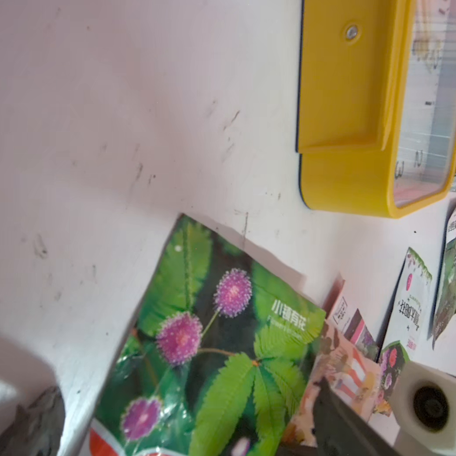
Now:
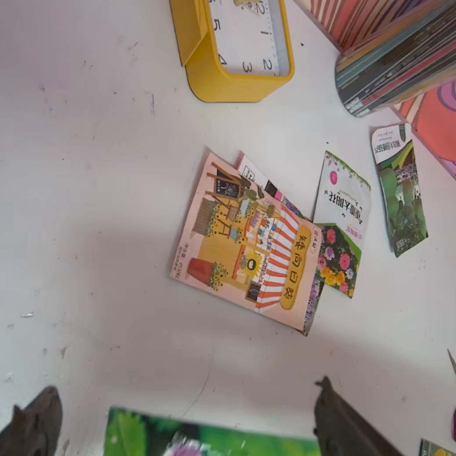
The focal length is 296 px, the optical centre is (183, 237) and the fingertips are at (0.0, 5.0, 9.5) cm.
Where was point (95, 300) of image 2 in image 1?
out of view
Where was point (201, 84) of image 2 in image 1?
[322, 191]
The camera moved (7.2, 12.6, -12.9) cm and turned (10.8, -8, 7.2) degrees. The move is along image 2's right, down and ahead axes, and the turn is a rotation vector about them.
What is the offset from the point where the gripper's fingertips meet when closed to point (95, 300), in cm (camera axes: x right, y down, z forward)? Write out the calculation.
In image 1: out of view, so can't triangulate
Depth by eye ≈ 22.4 cm
Right of the camera ≈ -6.7 cm
Down from the camera ≈ 4.5 cm
From the fingertips = (right, down, depth) - fingertips = (-6.7, 4.5, 22.4) - (0.0, 5.0, 9.5) = (-6.7, -0.5, 12.9) cm
If I closed now, would that point be between the fingertips? no
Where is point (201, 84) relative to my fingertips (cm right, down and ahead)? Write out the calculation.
In image 1: (322, 191)
Lens distortion: small
Corrected for the turn = (322, 191) rotated by (-10.8, 8, -7.2) degrees = (369, 225)
Parallax in x = 369 - 201 = 168 px
Pixels from centre = 369 - 183 = 186 px
Depth = (focal length · move right - pixels from centre · move ahead) / parallax = (296 · 7.2 - 186 · (-12.9)) / 168 = (2131.2 - (-2399.4)) / 168 = 4530.6 / 168 = 27.0 cm
Right of the camera ≈ 1.6 cm
Down from the camera ≈ -13.0 cm
From the fingertips = (right, down, depth) - fingertips = (1.6, -13.0, 27.0) - (0.0, 5.0, 9.5) = (1.6, -18.0, 17.5) cm
If I closed now, would that point be between the fingertips? no
